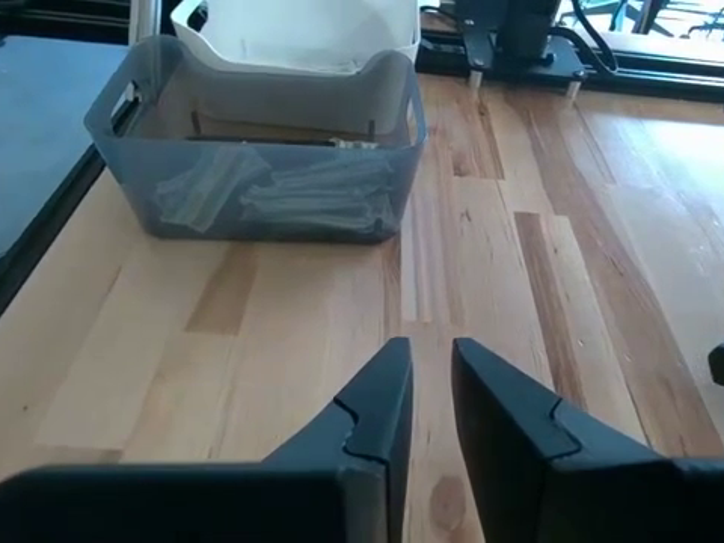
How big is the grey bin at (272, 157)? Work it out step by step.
True size ≈ 18.7 cm
Edge pixels: (90, 131), (420, 154)
Size in the image = √((420 − 90)² + (154 − 131)²) = 331 px
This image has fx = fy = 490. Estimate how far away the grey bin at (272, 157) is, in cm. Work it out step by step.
Distance = focal length × true size / size in the image = 490 × 18.7 / 331 = 27.7 cm
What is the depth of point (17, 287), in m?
0.286
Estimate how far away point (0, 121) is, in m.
1.851
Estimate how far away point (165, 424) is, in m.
0.239
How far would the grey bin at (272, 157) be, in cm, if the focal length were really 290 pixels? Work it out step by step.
Distance = focal length × true size / size in the image = 290 × 18.7 / 331 = 16.4 cm
